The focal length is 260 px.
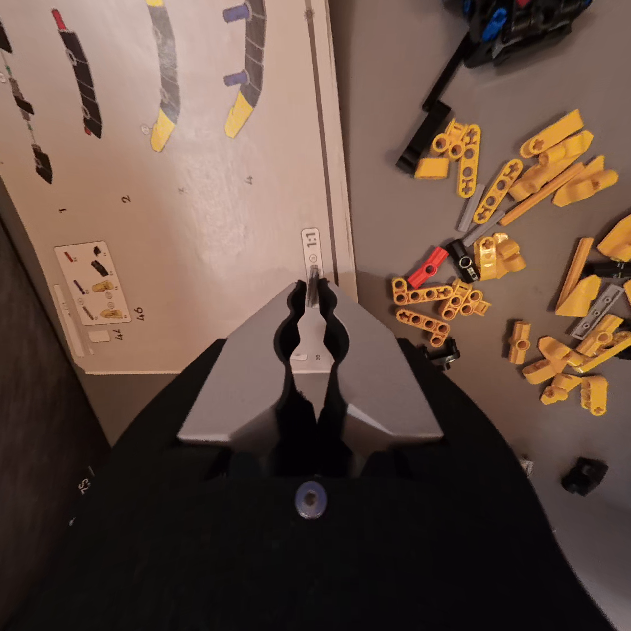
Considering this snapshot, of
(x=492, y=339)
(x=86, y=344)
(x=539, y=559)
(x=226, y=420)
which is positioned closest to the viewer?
(x=539, y=559)

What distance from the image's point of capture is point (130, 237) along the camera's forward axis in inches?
6.41

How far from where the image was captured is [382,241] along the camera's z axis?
149mm

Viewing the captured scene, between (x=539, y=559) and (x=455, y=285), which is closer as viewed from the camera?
(x=539, y=559)

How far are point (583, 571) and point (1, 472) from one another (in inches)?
15.82

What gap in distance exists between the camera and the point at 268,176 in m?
0.141

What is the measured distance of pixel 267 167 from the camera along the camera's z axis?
14.0cm

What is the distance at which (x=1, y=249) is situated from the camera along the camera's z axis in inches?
6.61

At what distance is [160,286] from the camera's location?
0.171m

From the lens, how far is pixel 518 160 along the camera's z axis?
126 mm

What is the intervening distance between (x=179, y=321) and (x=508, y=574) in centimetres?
18.6

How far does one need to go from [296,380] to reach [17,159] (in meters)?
0.211

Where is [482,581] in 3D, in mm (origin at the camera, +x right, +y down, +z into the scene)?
(26, 41, 41)

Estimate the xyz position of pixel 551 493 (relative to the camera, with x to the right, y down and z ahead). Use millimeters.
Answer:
(163, 123, 183)

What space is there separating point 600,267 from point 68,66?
27.9 centimetres

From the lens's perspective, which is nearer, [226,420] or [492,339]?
[226,420]

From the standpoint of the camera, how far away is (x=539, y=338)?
15.3 cm
